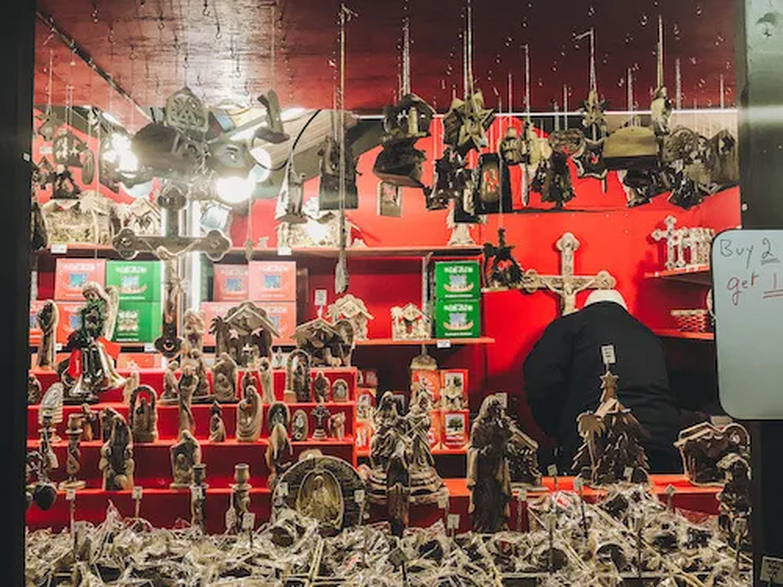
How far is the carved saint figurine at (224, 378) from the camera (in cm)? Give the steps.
Endpoints: (224, 353), (224, 402)
Physical size ≈ 24.6 cm
Size in pixels = 402 - 353 = 49 px
Focal length ≈ 710 px
Depth = focal length × physical size / size in pixels = 710 × 24.6 / 49 = 356.4 cm
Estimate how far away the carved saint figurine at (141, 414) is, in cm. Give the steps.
Endpoints: (142, 385), (143, 443)
Physical size ≈ 27.8 cm
Size in pixels = √((143 - 142)² + (443 - 385)²) = 58 px
Depth = focal length × physical size / size in pixels = 710 × 27.8 / 58 = 340.3 cm
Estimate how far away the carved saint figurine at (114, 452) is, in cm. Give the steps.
Endpoints: (116, 413), (116, 490)
Physical size ≈ 35.4 cm
Size in pixels = 490 - 413 = 77 px
Depth = focal length × physical size / size in pixels = 710 × 35.4 / 77 = 326.4 cm
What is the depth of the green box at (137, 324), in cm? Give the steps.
Endpoints: (116, 321), (161, 321)
Physical size ≈ 28.8 cm
Size in pixels = 161 - 116 = 45 px
Depth = focal length × physical size / size in pixels = 710 × 28.8 / 45 = 454.4 cm
